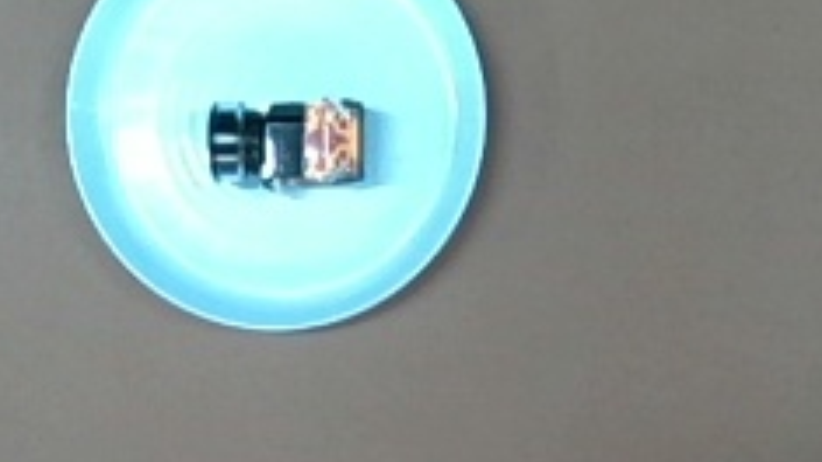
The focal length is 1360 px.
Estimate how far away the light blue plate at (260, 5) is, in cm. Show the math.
Physical size ~ 18.4 cm
Edges: (68, 115), (484, 115)
Apparent size = 484 - 68 = 416 px
Depth = focal length * physical size / apparent size = 1360 * 18.4 / 416 = 60.2 cm
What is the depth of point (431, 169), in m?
0.600
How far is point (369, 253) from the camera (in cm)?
60.7
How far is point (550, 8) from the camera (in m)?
0.597
